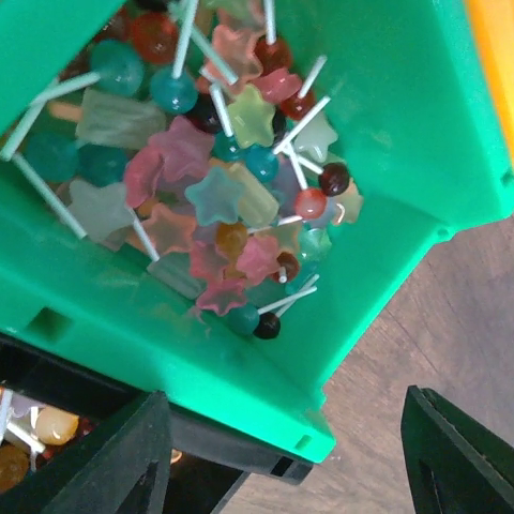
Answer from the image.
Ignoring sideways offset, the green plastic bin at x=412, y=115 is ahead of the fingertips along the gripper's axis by 8 centimetres.
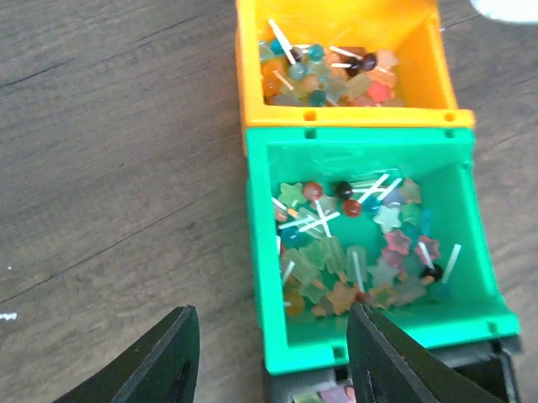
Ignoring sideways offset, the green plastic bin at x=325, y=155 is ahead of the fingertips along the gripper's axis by 13 centimetres.
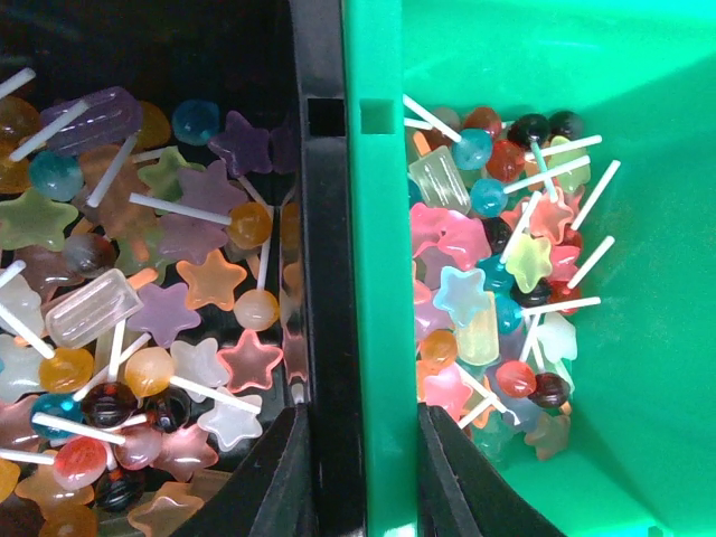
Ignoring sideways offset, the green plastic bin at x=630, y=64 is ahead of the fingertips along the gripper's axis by 8 centimetres.
